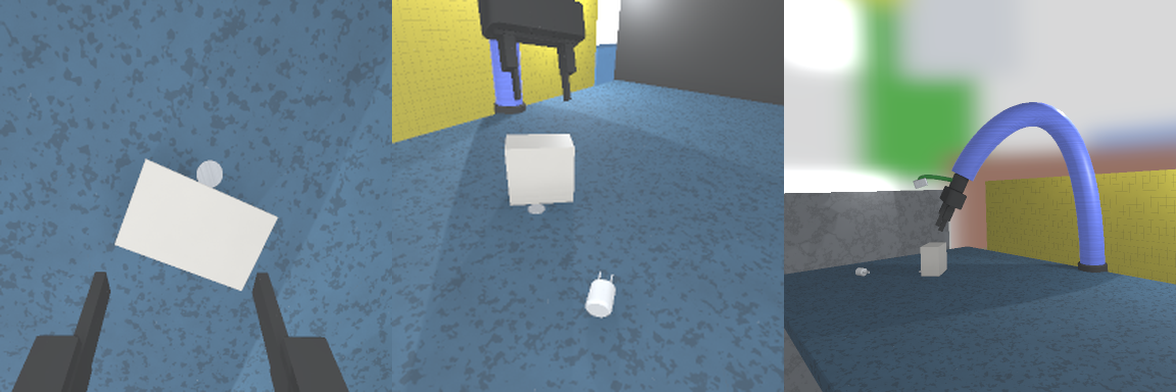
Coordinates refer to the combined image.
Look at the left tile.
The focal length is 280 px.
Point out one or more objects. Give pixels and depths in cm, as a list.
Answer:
- coin (209, 174): 27.5 cm
- block (194, 227): 18.6 cm

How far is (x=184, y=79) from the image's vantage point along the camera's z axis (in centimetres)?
27.0

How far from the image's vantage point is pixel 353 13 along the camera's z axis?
291 millimetres

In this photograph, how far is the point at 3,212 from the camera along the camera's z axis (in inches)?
9.74

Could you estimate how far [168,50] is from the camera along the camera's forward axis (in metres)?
0.266

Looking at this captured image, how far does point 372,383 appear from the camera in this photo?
324mm

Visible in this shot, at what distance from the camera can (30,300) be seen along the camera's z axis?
0.253m

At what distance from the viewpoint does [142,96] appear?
0.867ft

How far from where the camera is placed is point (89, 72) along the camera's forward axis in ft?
0.842
